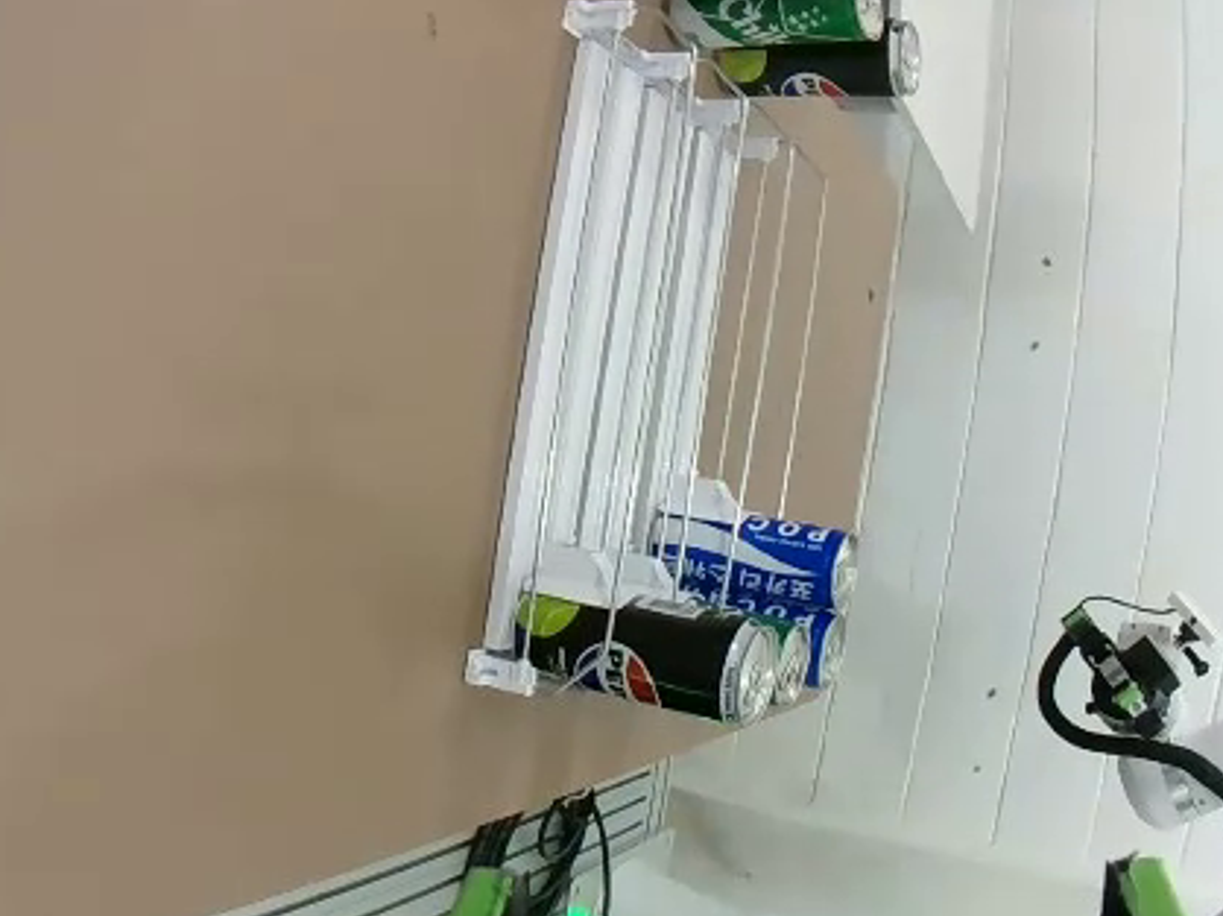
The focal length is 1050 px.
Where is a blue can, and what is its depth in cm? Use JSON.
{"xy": [794, 566], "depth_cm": 66.8}
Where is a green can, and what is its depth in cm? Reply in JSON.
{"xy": [808, 4], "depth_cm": 56.4}
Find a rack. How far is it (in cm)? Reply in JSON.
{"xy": [665, 150], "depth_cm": 63.8}
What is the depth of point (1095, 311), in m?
1.902
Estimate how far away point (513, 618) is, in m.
0.574
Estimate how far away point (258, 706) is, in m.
0.429
